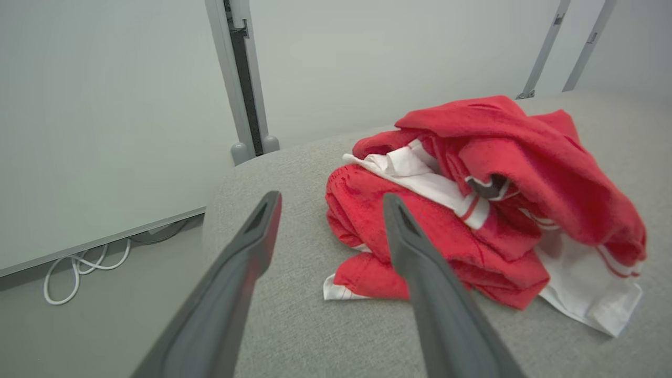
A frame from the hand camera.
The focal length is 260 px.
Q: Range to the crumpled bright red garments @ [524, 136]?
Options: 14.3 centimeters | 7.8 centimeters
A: 14.3 centimeters
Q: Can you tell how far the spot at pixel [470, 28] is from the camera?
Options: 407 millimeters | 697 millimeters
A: 697 millimeters
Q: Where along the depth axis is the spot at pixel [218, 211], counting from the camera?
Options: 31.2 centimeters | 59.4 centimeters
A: 31.2 centimeters
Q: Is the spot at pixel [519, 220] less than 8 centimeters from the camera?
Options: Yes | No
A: No
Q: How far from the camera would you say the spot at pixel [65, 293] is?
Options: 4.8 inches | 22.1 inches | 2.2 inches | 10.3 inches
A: 22.1 inches
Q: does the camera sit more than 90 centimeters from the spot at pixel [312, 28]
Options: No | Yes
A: No
